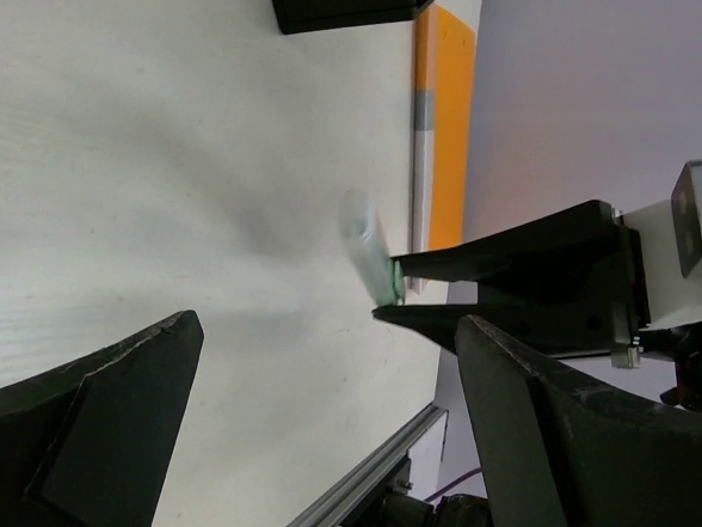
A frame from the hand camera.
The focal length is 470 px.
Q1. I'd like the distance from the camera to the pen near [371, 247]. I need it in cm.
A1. 22.6

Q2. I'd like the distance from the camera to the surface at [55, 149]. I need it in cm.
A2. 18.0

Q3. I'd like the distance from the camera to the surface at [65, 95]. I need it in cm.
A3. 18.1

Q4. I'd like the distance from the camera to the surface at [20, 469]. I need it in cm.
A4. 6.7

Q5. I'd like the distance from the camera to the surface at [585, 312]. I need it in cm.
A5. 21.8

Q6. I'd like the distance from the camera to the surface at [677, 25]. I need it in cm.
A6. 65.7

